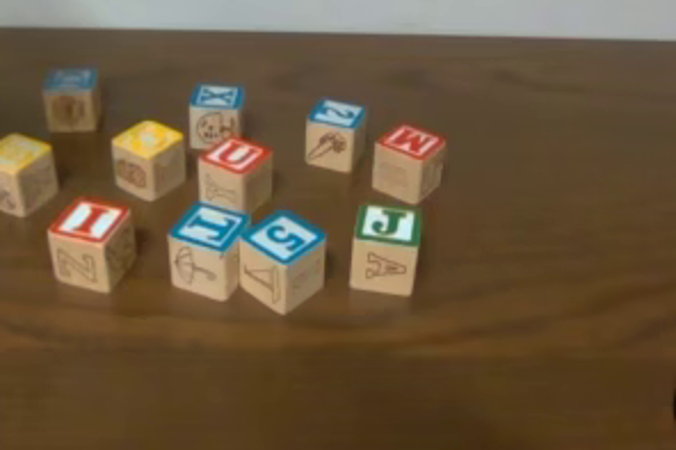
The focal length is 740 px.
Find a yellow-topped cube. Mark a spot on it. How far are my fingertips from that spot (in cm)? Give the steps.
Where the fingertips would meet: pixel (284, 411), depth: about 9.5 cm
Yellow-topped cube: pixel (147, 149), depth: about 39.9 cm
Forward = object depth - fingertip depth = 39.9 - 9.5 = 30.4 cm
Right of the fingertips: about -7.4 cm
Down from the fingertips: about -2.9 cm
Total distance = sqrt(forward^2 + right^2 + down^2) = sqrt(30.4^2 + (-7.4)^2 + (-2.9)^2) = 31.4 cm
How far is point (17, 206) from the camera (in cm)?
39.3
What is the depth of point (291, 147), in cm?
46.2
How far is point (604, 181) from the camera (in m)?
0.434
